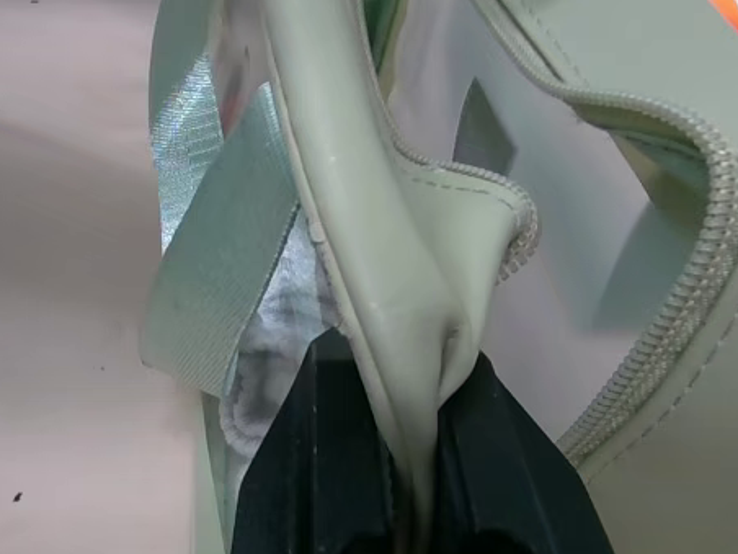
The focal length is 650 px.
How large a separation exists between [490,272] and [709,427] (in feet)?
0.11

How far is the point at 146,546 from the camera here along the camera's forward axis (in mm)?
164

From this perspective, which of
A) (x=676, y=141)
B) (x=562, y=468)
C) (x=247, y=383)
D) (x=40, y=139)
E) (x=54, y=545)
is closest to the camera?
(x=562, y=468)

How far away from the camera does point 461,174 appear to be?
88mm

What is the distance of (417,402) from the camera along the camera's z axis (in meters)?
0.07

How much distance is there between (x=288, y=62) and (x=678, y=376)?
0.06 meters

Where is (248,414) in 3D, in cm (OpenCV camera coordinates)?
(-2.3, 2.7, 12.4)

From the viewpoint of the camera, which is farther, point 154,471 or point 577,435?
point 154,471

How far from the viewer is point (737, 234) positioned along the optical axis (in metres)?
0.07

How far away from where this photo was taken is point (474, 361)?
73 millimetres

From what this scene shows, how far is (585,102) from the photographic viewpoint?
101 mm

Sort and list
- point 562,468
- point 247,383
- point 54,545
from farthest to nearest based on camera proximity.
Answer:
1. point 54,545
2. point 247,383
3. point 562,468

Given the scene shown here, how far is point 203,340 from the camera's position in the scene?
128 millimetres

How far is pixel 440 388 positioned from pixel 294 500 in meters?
0.02

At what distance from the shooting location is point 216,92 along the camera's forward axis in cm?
17.2

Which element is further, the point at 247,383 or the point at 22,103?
the point at 22,103

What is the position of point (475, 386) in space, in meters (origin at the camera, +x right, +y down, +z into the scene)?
(0.012, 0.012, 0.072)

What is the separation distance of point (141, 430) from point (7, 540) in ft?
0.14

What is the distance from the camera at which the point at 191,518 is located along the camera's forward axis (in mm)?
173

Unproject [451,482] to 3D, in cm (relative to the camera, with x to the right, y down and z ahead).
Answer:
(0.8, 2.0, 6.2)

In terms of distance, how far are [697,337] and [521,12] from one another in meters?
0.07

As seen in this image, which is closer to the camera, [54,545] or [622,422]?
[622,422]

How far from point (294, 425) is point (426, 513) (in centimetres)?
1.6
